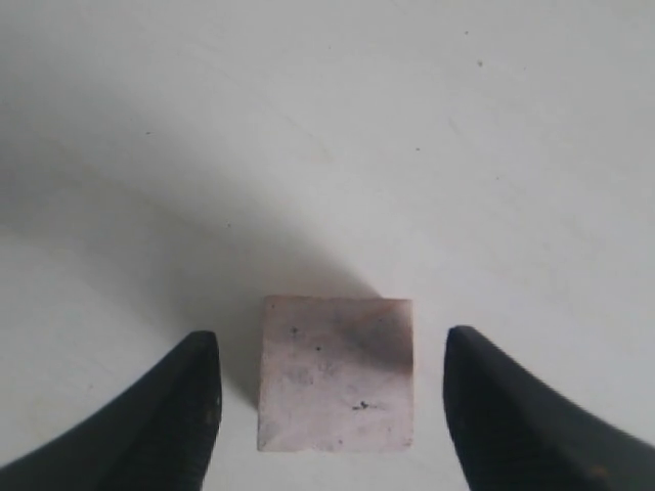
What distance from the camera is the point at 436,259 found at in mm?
181

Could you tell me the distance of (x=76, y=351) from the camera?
167 millimetres

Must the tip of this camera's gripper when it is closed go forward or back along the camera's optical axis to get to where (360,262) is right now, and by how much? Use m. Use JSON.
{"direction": "forward", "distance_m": 0.058}

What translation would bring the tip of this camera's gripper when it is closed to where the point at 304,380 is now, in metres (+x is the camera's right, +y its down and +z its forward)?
(-0.007, 0.006, 0.011)

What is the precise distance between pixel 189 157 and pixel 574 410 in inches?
5.64

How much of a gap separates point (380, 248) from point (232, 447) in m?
0.082

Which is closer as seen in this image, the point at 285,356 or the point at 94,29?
the point at 285,356

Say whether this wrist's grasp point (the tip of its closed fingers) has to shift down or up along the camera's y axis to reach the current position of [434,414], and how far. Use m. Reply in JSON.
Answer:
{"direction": "down", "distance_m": 0.030}

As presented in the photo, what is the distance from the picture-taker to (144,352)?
0.552ft

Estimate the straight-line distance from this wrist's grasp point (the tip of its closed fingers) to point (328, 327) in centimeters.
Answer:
1.5

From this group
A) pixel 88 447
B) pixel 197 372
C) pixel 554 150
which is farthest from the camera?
pixel 554 150

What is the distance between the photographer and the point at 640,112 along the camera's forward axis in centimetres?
19.7

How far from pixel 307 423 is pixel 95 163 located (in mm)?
115

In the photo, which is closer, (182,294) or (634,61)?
(182,294)

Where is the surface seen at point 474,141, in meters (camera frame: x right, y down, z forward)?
(0.056, -0.032, 0.190)

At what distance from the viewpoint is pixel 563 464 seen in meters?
0.065

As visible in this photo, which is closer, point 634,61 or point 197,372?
point 197,372

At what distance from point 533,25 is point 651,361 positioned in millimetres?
133

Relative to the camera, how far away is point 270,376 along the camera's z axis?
13.1cm

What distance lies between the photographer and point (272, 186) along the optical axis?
0.181 metres

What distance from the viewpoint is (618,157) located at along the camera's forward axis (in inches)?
7.59

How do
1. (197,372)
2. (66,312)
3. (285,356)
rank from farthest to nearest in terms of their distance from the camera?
(66,312) → (285,356) → (197,372)

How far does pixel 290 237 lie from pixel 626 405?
0.131 metres

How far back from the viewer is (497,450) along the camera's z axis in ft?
0.292

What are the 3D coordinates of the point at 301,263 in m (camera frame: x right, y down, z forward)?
(-0.009, 0.013, 0.177)

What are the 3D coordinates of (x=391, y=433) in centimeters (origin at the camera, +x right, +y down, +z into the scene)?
(1.7, 5.3, 13.0)
